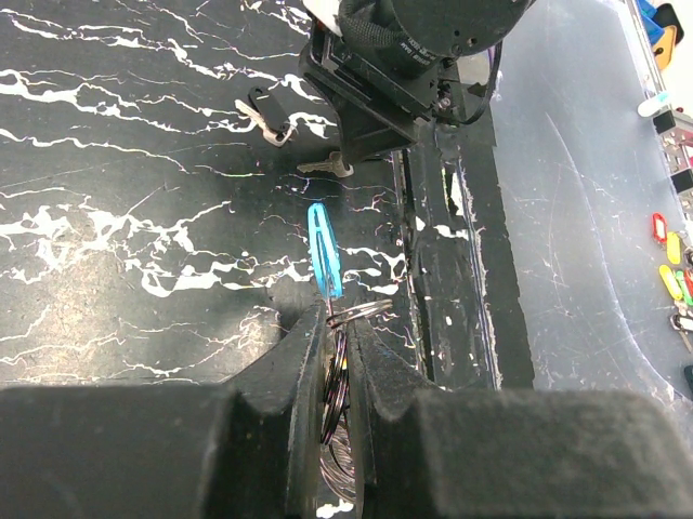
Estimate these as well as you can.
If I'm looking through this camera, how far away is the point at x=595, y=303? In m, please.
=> 0.487
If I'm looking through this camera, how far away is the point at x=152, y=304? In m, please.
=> 0.281
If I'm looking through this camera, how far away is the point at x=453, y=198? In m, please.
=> 0.434
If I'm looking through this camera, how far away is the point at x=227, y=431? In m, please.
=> 0.031
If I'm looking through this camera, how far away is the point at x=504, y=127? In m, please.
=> 0.510
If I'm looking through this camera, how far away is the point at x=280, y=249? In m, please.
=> 0.334
